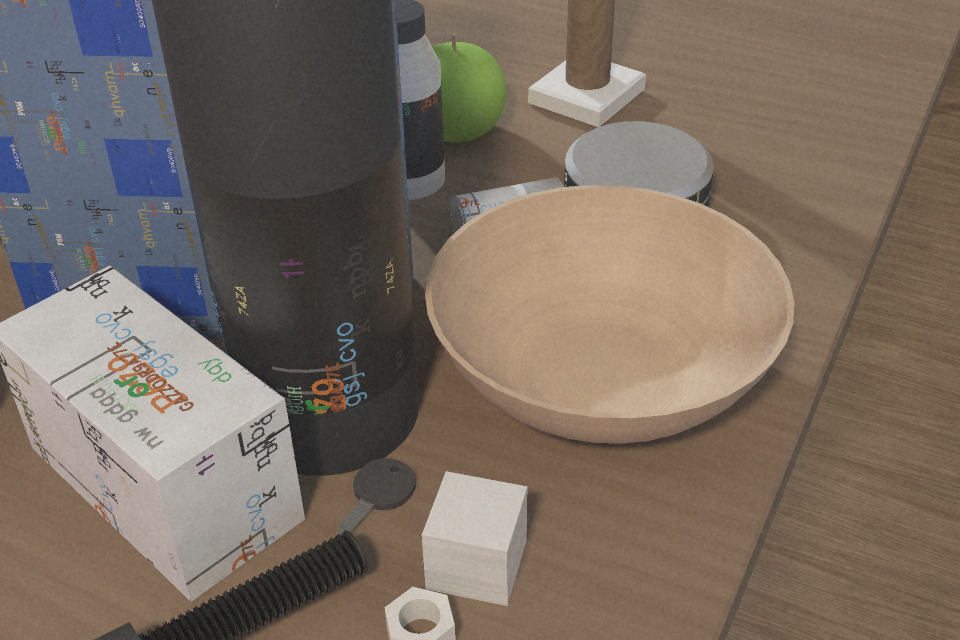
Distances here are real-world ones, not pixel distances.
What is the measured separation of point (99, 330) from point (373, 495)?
140mm

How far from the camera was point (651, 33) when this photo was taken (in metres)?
0.89

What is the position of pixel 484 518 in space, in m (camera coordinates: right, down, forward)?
(0.002, 0.081, 0.495)

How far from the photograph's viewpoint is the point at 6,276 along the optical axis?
2.228 ft

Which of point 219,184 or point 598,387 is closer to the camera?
point 219,184

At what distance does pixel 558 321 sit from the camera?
2.081ft

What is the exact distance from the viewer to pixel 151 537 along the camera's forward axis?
50.3cm

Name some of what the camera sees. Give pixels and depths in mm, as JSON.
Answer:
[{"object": "bowl", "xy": [609, 311], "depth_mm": 639}, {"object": "bolt", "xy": [262, 595], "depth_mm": 483}]

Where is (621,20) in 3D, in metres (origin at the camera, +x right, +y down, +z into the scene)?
(0.105, -0.222, 0.901)

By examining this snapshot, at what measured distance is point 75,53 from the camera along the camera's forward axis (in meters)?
0.53

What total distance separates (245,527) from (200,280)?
0.15 metres

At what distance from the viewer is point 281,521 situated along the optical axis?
0.53 m

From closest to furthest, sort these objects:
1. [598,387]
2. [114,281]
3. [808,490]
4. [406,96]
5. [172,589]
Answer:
1. [172,589]
2. [114,281]
3. [598,387]
4. [406,96]
5. [808,490]

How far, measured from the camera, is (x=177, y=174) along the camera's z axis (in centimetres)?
56.8

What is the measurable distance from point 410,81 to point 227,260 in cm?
22.7

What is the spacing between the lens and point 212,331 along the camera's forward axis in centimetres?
63.1

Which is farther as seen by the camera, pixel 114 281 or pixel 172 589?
pixel 114 281

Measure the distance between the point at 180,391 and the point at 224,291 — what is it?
0.149ft
